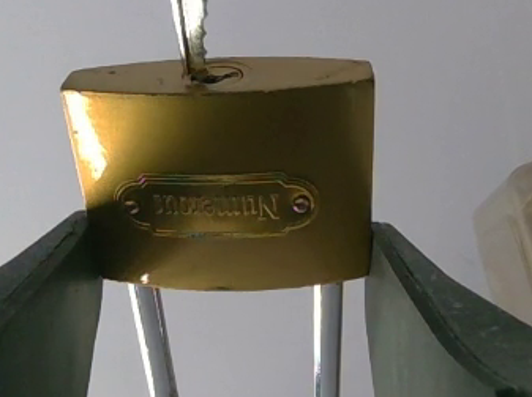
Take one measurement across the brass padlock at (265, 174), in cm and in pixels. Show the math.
Actual span ≈ 5.6 cm
Endpoints: (78, 174), (371, 174)
Span in pixels = 371 − 78 = 293 px
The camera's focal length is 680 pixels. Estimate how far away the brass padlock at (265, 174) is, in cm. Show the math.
Depth = focal length × actual span / span in pixels = 680 × 5.6 / 293 = 13.0 cm
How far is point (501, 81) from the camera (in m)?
0.629
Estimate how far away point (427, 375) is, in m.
0.085
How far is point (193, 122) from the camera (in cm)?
12.0
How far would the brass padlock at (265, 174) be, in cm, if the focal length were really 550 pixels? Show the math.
Depth = focal length × actual span / span in pixels = 550 × 5.6 / 293 = 10.5 cm
